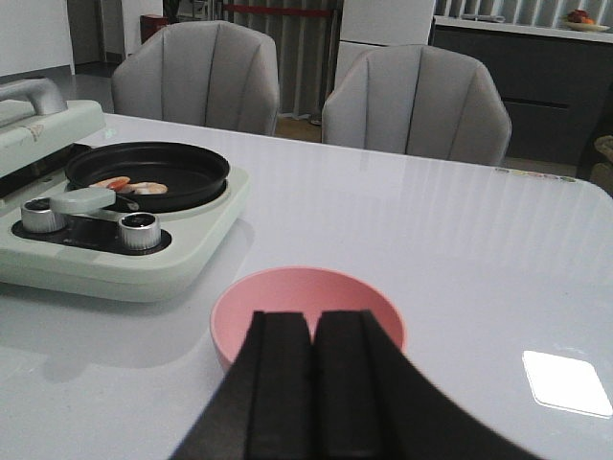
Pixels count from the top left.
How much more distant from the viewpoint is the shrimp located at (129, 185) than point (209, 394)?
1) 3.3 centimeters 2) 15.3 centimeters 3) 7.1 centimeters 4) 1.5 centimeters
2) 15.3 centimeters
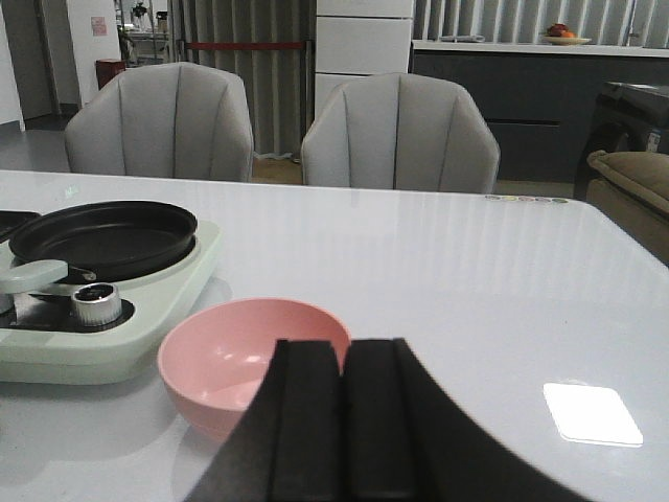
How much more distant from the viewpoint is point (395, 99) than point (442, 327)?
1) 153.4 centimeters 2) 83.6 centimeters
2) 83.6 centimeters
